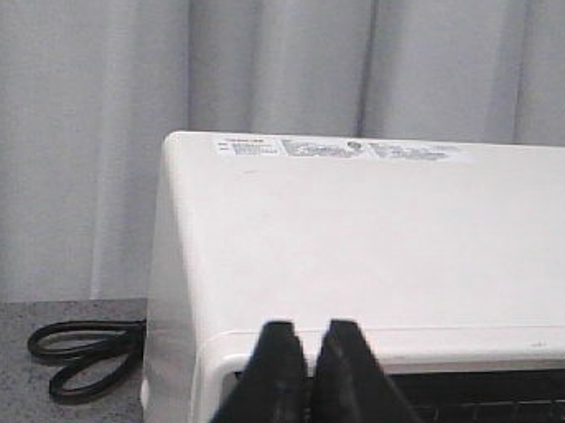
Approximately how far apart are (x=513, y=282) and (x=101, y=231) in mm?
373

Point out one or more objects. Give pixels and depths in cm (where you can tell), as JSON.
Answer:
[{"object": "oven", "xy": [478, 232], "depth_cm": 38.0}, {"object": "black cord", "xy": [83, 356]}]

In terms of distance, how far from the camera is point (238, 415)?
8.6 centimetres

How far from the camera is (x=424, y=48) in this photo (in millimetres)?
632

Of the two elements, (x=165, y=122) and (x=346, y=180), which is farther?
(x=165, y=122)

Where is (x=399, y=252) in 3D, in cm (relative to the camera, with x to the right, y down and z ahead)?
(5.1, 1.8, 35.1)

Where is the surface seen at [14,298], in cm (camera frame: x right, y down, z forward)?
(-21.0, 6.7, 65.6)

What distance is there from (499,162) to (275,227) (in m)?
0.172

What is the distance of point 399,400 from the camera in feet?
0.293

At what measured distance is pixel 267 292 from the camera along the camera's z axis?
310 mm

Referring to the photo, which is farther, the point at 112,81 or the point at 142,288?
the point at 142,288

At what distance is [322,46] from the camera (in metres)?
0.621

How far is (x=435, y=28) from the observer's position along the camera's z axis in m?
0.625

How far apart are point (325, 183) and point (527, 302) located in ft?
0.402

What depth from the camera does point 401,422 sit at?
85mm

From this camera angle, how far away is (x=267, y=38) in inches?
23.83

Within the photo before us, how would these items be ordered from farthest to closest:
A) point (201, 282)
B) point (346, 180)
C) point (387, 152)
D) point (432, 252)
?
1. point (387, 152)
2. point (346, 180)
3. point (432, 252)
4. point (201, 282)

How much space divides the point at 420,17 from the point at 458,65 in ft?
0.169
